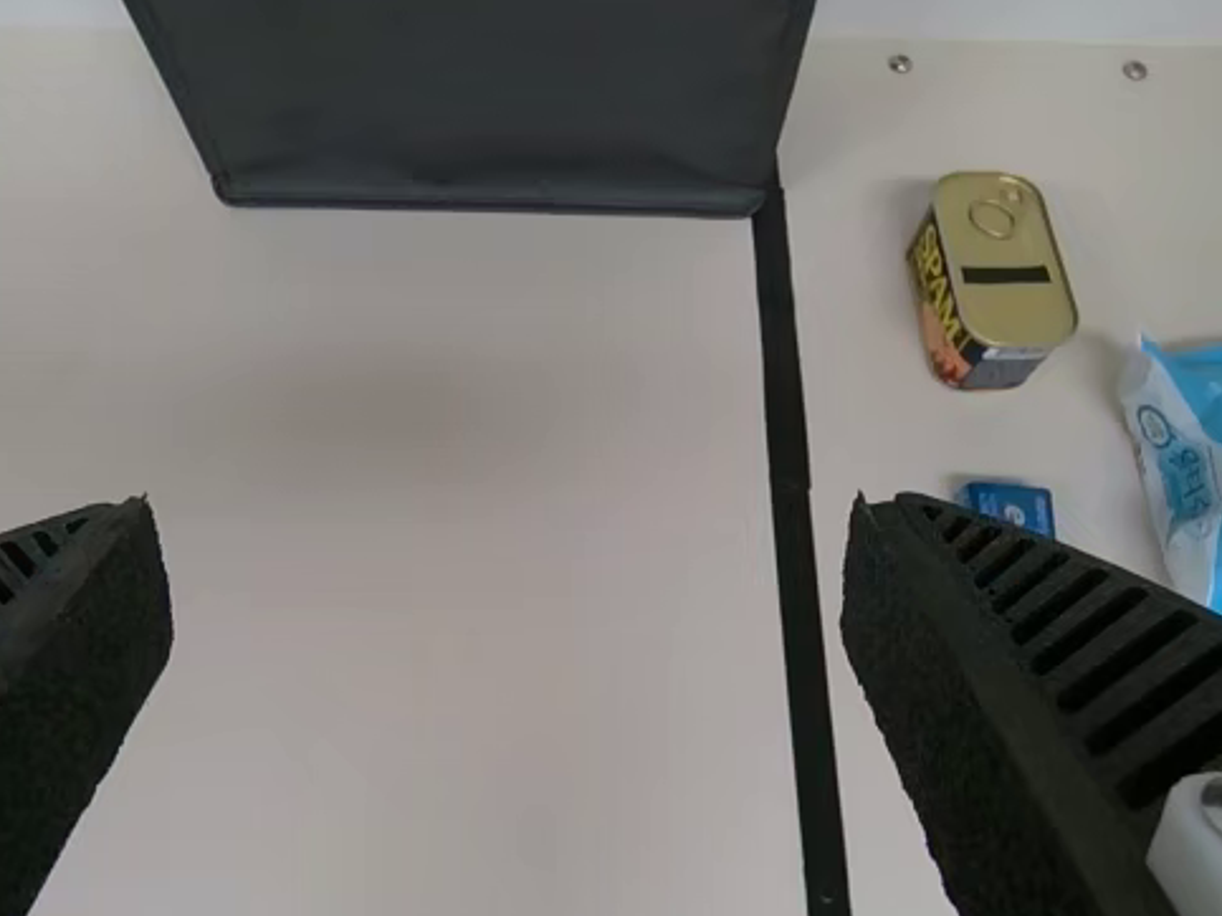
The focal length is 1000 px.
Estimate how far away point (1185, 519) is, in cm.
43.4
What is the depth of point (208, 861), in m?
0.400
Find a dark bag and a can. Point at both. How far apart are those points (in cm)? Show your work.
Dark bag: pixel (380, 31), depth: about 44.0 cm
Can: pixel (987, 261), depth: about 47.1 cm
Offset across the image: about 29.9 cm
Depth offset = 47.1 - 44.0 = 3.1 cm
Total distance = sqrt(offset across the image^2 + depth offset^2) = sqrt(29.9^2 + 3.1^2) = 30.1 cm
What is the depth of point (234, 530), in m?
0.461
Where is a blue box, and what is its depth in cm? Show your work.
Location: (1020, 502)
Edges: (968, 486), (1054, 516)
Apparent span = sqrt((1054 - 968)^2 + (516 - 486)^2) = 91 px
Physical span: about 4.1 cm
Depth = focal length * physical span / apparent span = 1000 * 4.1 / 91 = 45.1 cm
